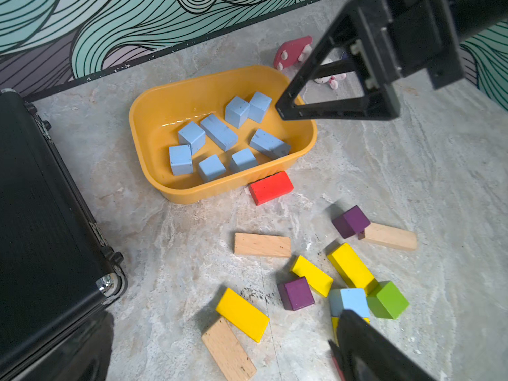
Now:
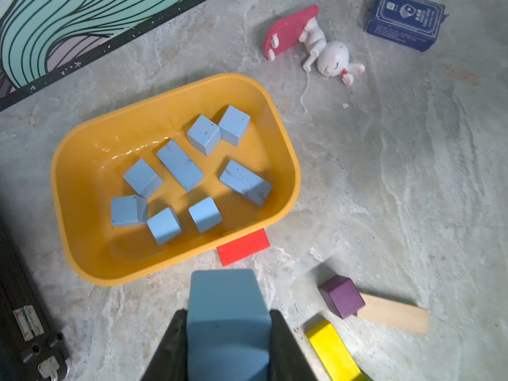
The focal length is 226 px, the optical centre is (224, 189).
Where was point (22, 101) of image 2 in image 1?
[83, 84]
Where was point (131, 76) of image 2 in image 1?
[174, 74]
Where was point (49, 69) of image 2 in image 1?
[103, 67]
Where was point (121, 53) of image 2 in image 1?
[166, 59]
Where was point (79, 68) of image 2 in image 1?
[130, 67]
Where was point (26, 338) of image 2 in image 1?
[101, 243]
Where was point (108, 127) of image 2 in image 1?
[170, 94]
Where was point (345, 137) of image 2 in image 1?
[337, 121]
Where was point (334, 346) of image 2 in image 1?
[352, 259]
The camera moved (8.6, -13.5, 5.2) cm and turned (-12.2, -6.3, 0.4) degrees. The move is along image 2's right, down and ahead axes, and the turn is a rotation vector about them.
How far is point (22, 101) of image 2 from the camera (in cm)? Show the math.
In image 1: (83, 84)
Lens distortion: small, but non-square pixels can throw off triangulation
Depth by eye ≈ 32.8 cm
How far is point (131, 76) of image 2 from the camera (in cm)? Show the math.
In image 1: (174, 74)
Lens distortion: small, but non-square pixels can throw off triangulation
Depth by eye ≈ 33.3 cm
